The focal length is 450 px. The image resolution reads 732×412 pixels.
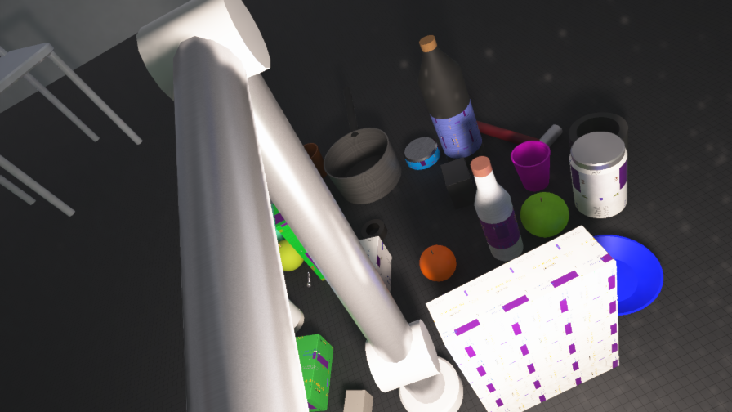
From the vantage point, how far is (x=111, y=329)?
1.161 m

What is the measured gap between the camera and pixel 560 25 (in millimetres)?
1231

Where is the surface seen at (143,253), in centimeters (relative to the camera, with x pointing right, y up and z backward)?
(-65.8, -13.9, -133.0)

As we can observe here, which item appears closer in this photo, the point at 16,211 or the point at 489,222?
the point at 489,222

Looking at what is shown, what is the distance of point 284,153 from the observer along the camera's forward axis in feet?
1.403

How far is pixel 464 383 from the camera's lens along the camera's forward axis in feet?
2.369

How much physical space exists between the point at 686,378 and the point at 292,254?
0.720 m

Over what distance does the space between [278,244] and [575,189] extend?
609 millimetres

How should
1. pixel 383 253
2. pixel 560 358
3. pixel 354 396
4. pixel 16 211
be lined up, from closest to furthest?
pixel 560 358
pixel 354 396
pixel 383 253
pixel 16 211

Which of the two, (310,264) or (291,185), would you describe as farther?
(310,264)

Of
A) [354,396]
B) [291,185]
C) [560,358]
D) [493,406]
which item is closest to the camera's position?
[291,185]

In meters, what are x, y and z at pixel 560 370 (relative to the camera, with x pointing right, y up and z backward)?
(0.262, -0.222, -0.606)

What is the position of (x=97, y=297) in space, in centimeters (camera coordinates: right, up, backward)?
(-76.1, -26.1, -127.6)

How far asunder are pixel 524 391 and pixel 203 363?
1.737 feet

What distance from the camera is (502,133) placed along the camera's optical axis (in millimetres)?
1019

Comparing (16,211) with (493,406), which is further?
(16,211)

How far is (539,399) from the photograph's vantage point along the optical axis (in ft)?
2.136

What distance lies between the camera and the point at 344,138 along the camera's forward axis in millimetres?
1135

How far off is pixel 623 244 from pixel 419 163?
466mm

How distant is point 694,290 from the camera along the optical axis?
0.675 m

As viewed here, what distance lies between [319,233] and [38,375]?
3.693ft

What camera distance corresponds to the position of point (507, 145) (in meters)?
1.020

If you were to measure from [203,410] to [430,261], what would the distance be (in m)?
0.652
